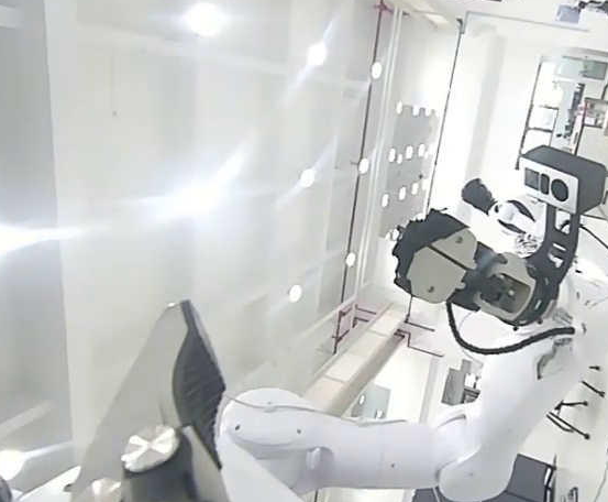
the spot at (464, 12) minus the spot at (28, 350) depth	1.68 metres
the spot at (412, 62) minus the spot at (540, 42) depth	1.09 metres
the spot at (185, 258) minus the spot at (17, 373) depth	0.79 metres
3D distance between the spot at (540, 42) and the spot at (185, 258)	5.31 metres
the spot at (46, 120) z distance from camera	4.63 metres
the spot at (464, 12)–the spot at (17, 373) distance	6.62 metres
